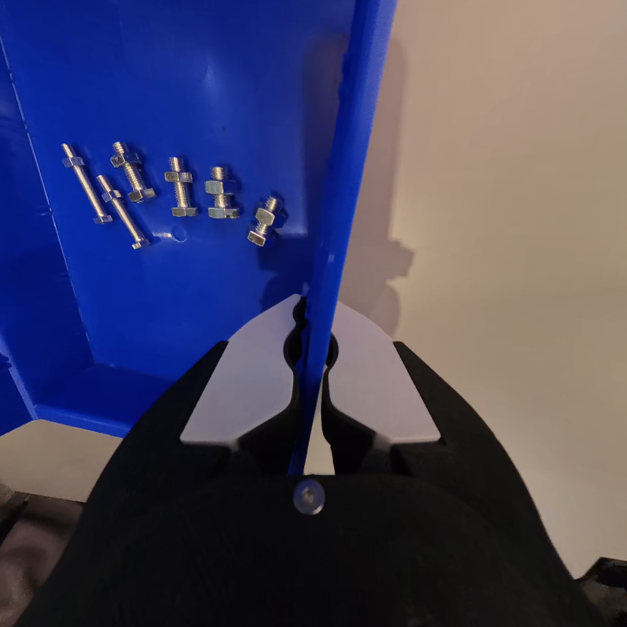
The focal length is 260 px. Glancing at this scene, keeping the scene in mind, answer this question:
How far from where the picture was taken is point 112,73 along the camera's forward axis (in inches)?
5.49

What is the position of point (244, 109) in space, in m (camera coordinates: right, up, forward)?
(-0.036, 0.106, 0.137)

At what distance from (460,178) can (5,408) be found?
1.038 ft

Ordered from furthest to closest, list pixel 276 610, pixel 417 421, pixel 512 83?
pixel 512 83 → pixel 417 421 → pixel 276 610

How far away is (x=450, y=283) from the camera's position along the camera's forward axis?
0.166 m

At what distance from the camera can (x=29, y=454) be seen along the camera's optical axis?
1.072 feet

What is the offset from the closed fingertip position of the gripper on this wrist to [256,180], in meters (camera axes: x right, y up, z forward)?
(-0.031, 0.070, 0.005)

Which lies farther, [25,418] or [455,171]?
[25,418]

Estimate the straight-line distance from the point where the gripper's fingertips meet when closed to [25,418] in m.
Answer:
0.225

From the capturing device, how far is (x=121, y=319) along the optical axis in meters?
0.206

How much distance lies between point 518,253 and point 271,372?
158 millimetres

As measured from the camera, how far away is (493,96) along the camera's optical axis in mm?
125

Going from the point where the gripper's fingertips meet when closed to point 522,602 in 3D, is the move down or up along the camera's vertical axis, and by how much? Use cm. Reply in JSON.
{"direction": "down", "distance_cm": 4.9}

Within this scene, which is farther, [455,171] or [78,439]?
[78,439]

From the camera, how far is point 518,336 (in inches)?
6.83

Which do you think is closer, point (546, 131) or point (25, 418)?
point (546, 131)

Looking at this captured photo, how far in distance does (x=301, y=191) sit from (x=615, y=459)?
12.18 inches

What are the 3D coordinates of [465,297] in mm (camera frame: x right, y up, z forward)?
(97, 10, 168)

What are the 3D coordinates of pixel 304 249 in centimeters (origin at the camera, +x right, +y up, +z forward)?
(-0.6, 3.9, 16.2)

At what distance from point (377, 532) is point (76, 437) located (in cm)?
38.7

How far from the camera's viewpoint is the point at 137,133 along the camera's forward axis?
0.490 ft

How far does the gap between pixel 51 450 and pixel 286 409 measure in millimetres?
416

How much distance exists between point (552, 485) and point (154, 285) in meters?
0.364

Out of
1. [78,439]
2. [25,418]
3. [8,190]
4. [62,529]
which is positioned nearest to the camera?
[8,190]

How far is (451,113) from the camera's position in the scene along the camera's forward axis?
0.130 meters

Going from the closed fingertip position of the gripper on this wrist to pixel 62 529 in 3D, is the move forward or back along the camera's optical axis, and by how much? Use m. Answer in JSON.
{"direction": "forward", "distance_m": 0.232}

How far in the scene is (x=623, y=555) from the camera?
0.831ft
